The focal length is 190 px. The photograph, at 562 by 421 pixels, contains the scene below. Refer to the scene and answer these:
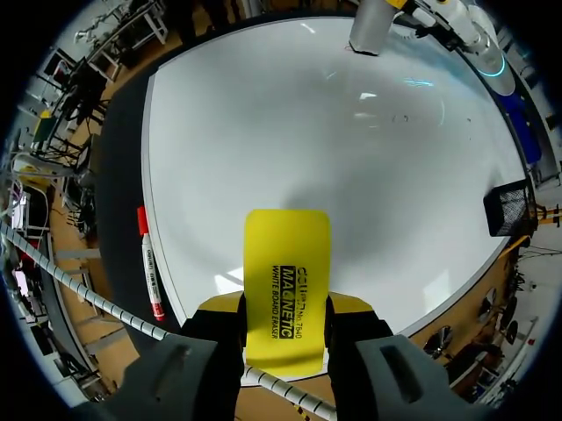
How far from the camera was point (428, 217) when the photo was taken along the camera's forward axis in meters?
0.17

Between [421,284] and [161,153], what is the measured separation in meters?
0.38

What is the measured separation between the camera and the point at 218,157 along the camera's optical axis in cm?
19.5

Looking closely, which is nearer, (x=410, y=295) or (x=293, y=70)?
(x=410, y=295)

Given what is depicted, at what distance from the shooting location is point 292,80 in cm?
20.1

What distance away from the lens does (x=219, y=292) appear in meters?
0.18

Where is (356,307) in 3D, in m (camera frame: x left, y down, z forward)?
(-0.036, 0.047, 0.081)

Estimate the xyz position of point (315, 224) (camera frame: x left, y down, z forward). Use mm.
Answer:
(-16, 6, 100)

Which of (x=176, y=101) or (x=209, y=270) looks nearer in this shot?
(x=209, y=270)

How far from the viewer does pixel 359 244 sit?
177 mm

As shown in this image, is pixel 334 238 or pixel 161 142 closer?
pixel 334 238

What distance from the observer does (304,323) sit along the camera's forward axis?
91 millimetres

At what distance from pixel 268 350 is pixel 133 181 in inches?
10.80

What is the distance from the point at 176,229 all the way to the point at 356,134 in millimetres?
235

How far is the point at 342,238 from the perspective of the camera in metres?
0.18

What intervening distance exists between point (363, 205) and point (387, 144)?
8.6 centimetres

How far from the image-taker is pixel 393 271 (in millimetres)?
172

